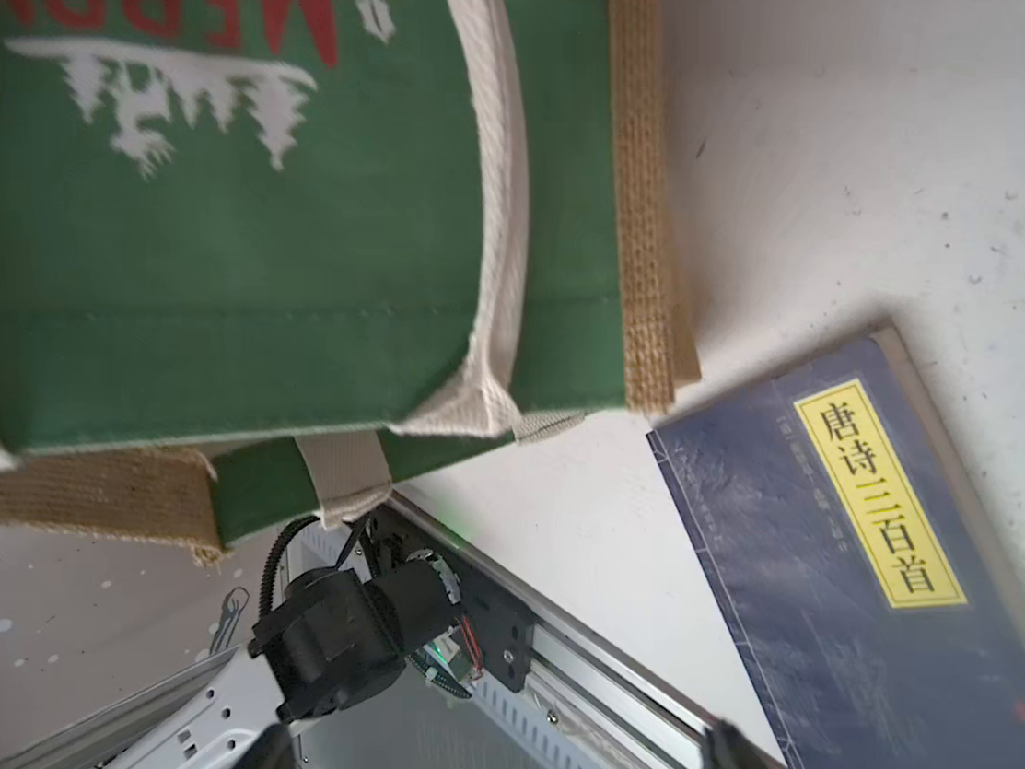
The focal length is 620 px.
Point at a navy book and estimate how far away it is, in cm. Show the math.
Location: (906, 679)
Endpoints: (754, 686), (1007, 564)
Apparent size = √((1007 − 754)² + (686 − 564)²) = 281 px
Real size ≈ 13.2 cm
Depth = focal length × real size ÷ apparent size = 620 × 13.2 ÷ 281 = 29.1 cm
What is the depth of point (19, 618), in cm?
60.8
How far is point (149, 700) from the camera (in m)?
0.72
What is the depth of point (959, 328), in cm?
24.1
